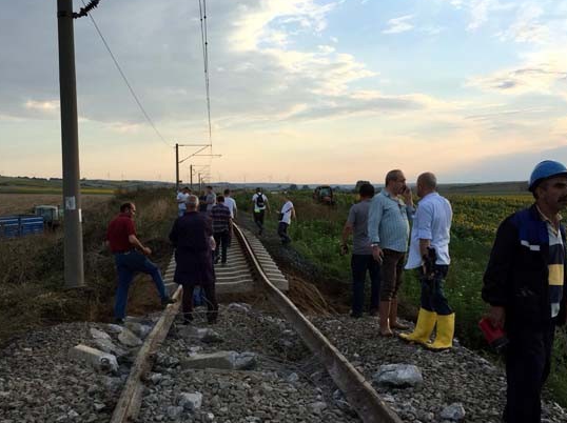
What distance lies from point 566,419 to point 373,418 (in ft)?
5.21

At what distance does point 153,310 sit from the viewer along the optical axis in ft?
30.5

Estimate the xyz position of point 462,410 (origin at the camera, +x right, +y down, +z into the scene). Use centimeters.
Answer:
(134, 150, 433)

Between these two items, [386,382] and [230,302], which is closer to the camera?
[386,382]

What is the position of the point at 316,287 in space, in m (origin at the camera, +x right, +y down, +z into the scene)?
(0.73, 1.67, 12.51)

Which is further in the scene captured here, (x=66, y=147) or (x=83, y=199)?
(x=83, y=199)

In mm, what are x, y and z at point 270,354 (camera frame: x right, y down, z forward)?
(-148, 1603, 6418)

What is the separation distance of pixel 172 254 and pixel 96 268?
123 inches

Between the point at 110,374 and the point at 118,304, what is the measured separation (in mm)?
2753

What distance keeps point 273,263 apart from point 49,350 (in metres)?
7.81

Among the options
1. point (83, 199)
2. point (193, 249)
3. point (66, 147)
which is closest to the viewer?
point (193, 249)

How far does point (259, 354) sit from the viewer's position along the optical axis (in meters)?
6.30

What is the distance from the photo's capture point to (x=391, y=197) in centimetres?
691

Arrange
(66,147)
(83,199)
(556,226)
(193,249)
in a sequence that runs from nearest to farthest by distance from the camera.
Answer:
(556,226) < (193,249) < (66,147) < (83,199)

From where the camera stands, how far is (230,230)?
13.1 meters

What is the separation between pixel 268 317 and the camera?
8.22m

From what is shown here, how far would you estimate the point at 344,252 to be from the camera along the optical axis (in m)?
8.19

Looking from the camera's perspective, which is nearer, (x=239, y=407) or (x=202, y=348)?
(x=239, y=407)

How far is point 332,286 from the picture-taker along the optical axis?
42.3 feet

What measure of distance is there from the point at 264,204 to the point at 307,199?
23637mm

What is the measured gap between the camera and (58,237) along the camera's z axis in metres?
21.0

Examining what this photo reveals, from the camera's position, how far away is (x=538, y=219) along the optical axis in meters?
3.87

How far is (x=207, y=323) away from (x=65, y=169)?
3.83 m
